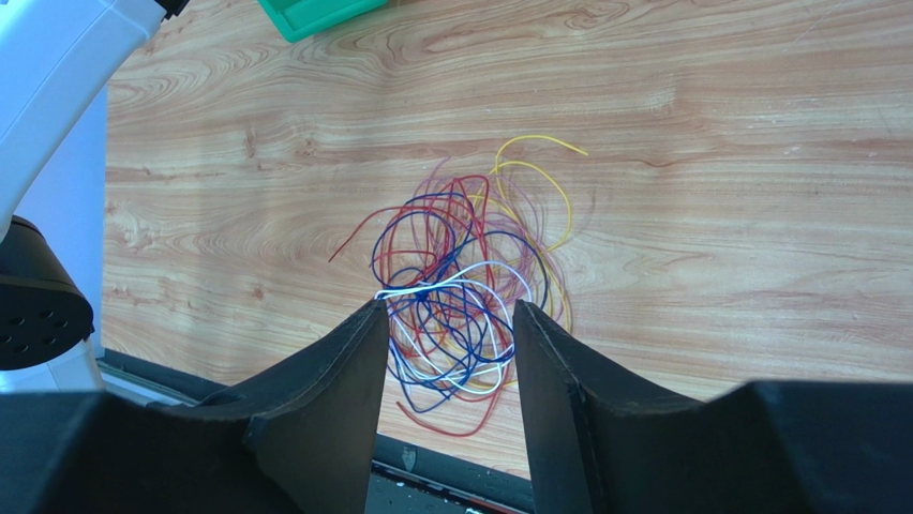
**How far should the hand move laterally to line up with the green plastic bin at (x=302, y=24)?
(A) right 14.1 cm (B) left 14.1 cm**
(B) left 14.1 cm

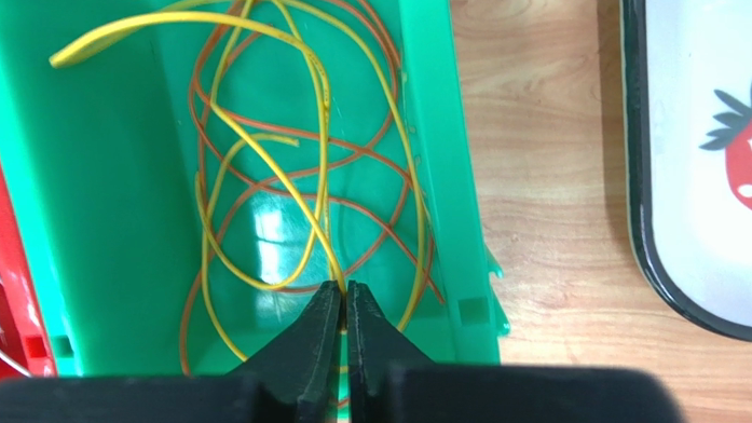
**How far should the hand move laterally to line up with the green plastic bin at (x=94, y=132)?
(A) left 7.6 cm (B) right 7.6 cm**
(A) left 7.6 cm

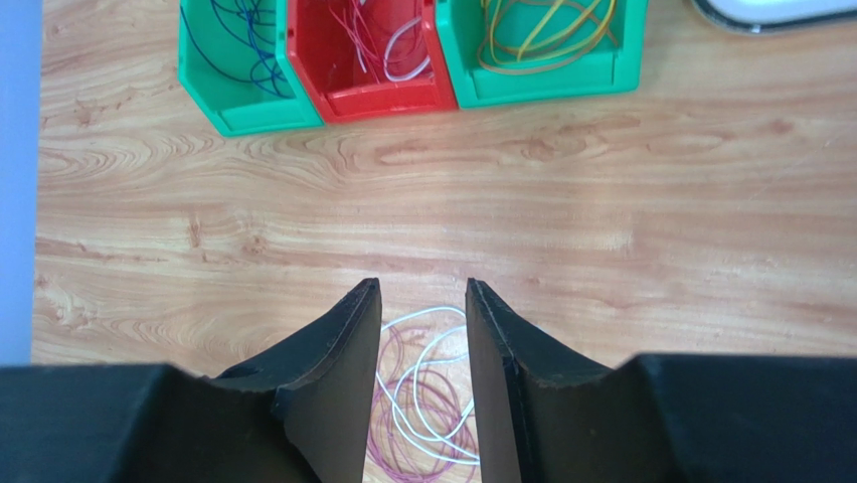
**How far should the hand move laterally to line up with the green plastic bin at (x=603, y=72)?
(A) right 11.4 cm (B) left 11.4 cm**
(A) right 11.4 cm

